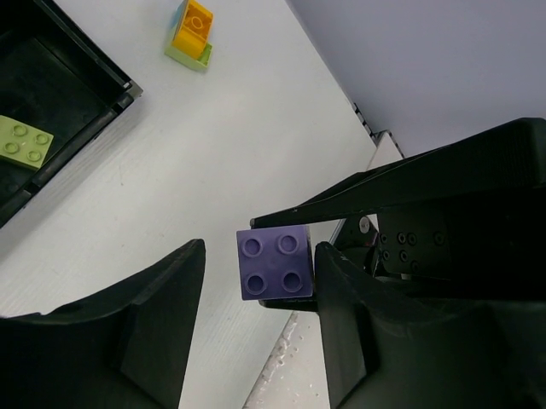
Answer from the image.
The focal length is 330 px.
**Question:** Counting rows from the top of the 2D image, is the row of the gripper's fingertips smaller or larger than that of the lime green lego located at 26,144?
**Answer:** larger

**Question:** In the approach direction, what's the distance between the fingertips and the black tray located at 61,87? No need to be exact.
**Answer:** ~20cm

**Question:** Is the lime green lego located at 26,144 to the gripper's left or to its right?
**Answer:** left

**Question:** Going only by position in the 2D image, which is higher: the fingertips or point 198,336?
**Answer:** the fingertips

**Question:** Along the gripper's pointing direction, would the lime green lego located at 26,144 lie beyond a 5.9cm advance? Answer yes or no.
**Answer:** yes

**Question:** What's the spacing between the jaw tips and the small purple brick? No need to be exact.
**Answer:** ~1cm

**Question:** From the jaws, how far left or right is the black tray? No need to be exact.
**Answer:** 19cm to the left

